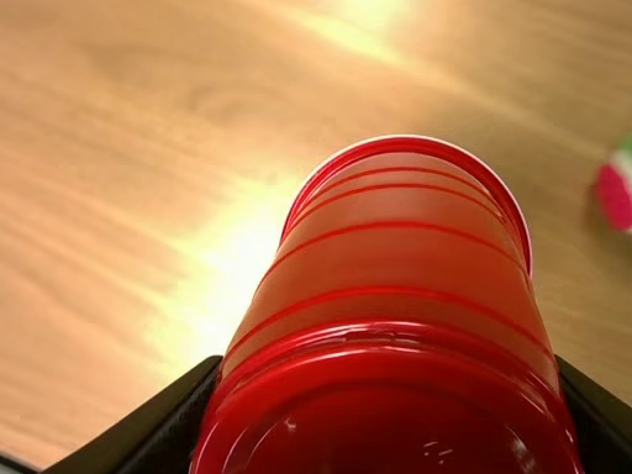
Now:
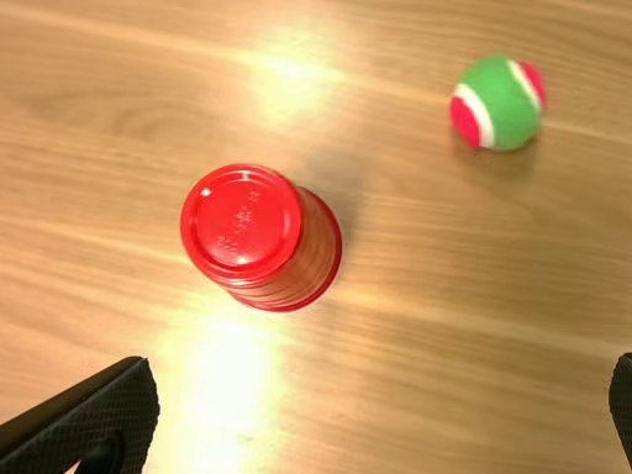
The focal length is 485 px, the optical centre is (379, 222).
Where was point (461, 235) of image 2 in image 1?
[565, 317]
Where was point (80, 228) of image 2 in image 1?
[139, 218]
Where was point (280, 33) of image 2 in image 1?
[406, 18]
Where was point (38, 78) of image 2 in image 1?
[106, 22]
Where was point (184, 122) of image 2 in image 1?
[270, 114]
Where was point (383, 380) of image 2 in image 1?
hidden
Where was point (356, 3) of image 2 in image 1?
out of view
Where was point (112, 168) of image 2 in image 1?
[181, 154]
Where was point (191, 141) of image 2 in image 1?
[275, 139]
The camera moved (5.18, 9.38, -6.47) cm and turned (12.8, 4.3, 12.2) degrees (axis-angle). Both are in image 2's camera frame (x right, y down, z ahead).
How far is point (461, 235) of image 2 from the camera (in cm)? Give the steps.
In image 1: (565, 317)
Lens distortion: small
Corrected for the turn = (565, 317) rotated by (-12.8, -4.3, -12.2) degrees = (562, 391)
Shift in y = 391 − 235 = 156 px
Pixels from centre = 391 − 222 = 169 px
Depth = (focal length × move down − pixels from centre × move ahead) / shift = (485 × 9.38 − 169 × (-6.47)) / 156 = (4549.3 − (-1093.43)) / 156 = 5642.73 / 156 = 36.2 cm
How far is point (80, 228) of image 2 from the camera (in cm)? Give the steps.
In image 1: (139, 218)
Lens distortion: small
Corrected for the turn = (139, 218) rotated by (-12.8, -4.3, -12.2) degrees = (99, 389)
Shift in y = 389 − 228 = 161 px
Pixels from centre = 389 − 222 = 167 px
Depth = (focal length × move down − pixels from centre × move ahead) / shift = (485 × 9.38 − 167 × (-6.47)) / 161 = (4549.3 − (-1080.49)) / 161 = 5629.79 / 161 = 35.0 cm
